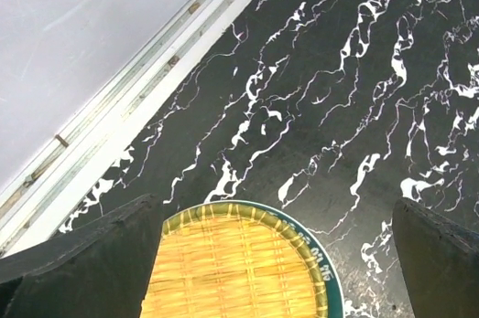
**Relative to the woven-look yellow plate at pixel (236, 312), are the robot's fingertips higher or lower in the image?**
In the image, the robot's fingertips appear higher than the woven-look yellow plate at pixel (236, 312).

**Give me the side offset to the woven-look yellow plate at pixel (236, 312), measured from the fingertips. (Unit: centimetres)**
The left/right gap between the gripper fingers and the woven-look yellow plate at pixel (236, 312) measures 3.7cm left.

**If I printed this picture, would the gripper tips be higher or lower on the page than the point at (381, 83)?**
The gripper tips are lower in the picture.

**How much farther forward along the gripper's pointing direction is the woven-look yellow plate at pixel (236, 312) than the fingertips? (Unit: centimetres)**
The gripper's remaining advance to be level with the woven-look yellow plate at pixel (236, 312) is 3.5cm.

